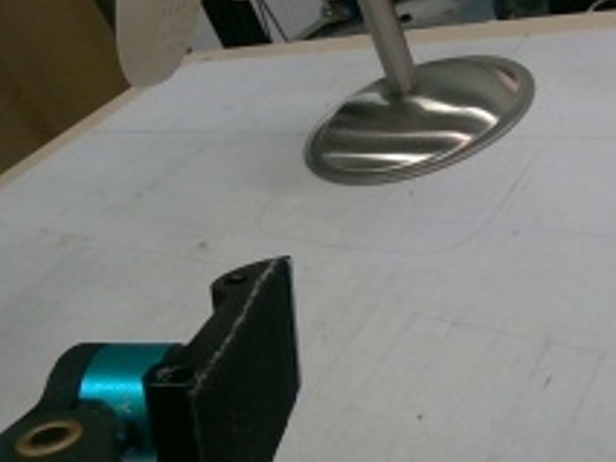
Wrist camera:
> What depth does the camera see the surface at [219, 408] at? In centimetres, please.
7.5 centimetres
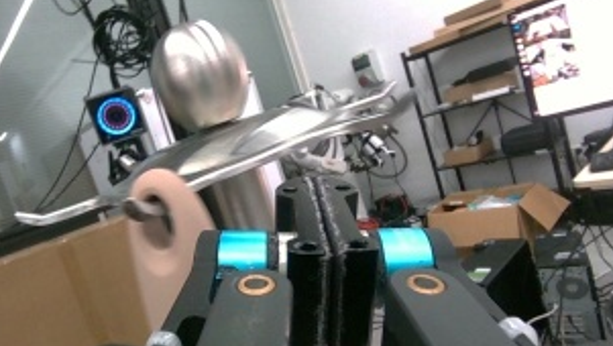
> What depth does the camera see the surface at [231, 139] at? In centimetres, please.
14.7 centimetres
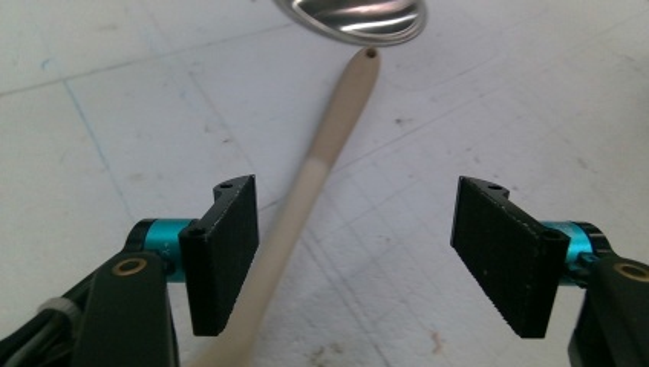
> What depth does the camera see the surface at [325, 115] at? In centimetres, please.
19.9 centimetres
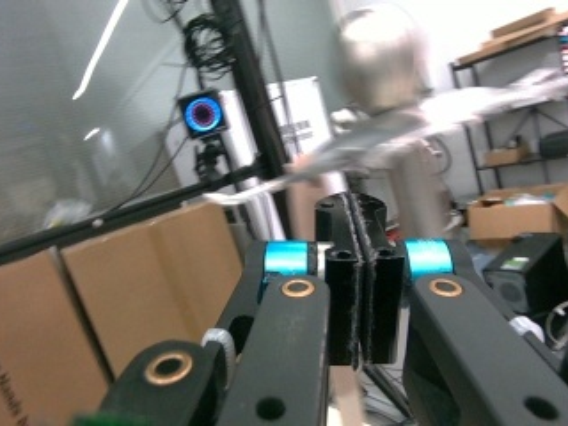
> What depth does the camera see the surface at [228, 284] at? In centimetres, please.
201.7 centimetres
